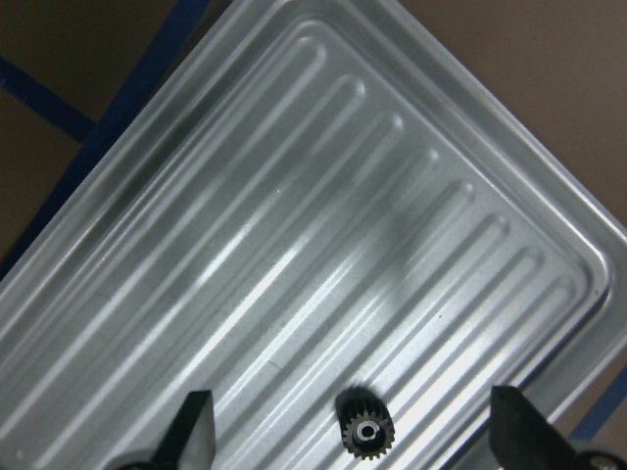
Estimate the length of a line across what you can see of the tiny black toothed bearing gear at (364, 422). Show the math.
Actual span ~ 2.0 cm
Edges: (340, 427), (390, 418)
Span in the image = sqrt((390 - 340)**2 + (427 - 418)**2) = 51 px
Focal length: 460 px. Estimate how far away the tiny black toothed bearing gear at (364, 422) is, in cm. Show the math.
Distance = focal length * actual span / span in the image = 460 * 2.0 / 51 = 18.0 cm
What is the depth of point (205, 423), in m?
0.14
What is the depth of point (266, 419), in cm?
19.2
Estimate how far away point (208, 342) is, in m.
0.19
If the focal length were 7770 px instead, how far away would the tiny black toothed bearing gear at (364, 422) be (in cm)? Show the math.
Distance = focal length * actual span / span in the image = 7770 * 2.0 / 51 = 304.7 cm
